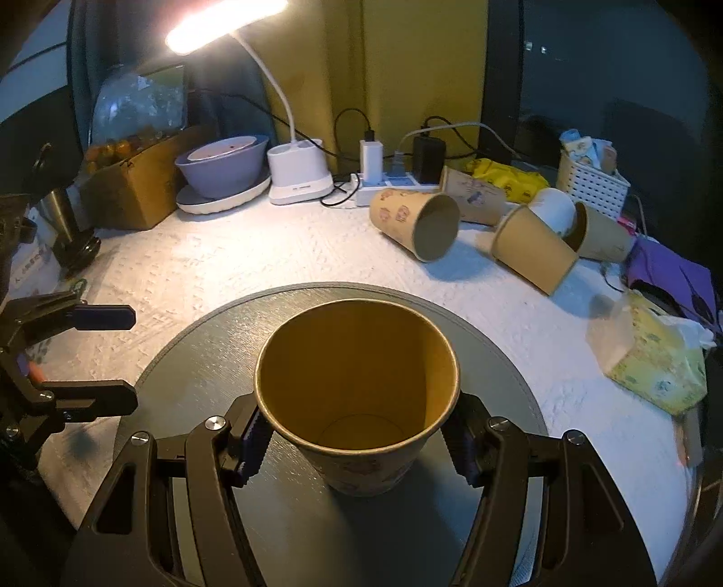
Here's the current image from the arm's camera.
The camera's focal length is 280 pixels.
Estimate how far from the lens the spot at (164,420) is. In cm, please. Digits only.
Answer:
15.0
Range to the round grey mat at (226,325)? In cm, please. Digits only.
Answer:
21.6
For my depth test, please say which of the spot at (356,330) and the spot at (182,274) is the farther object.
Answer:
spot at (182,274)
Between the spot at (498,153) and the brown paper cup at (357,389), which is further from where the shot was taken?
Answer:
spot at (498,153)
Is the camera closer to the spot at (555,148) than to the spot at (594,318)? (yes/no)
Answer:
No
